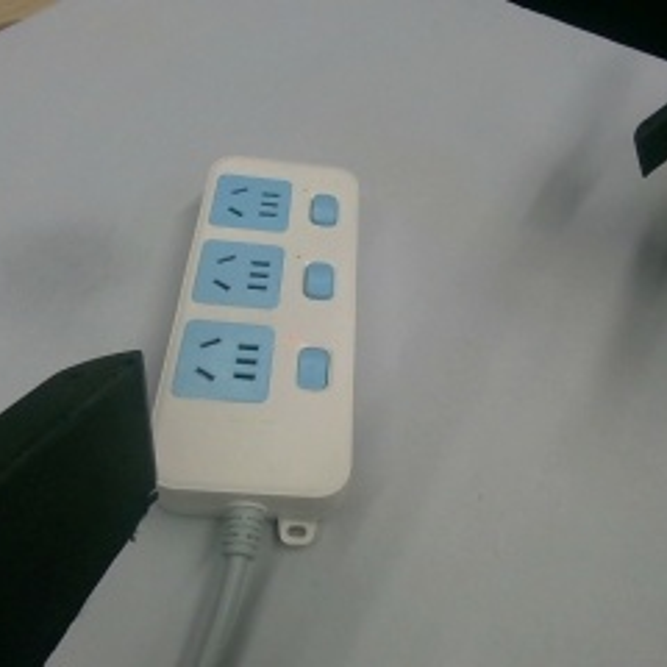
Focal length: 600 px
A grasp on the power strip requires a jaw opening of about 0.068 m.
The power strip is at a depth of 0.214 m.
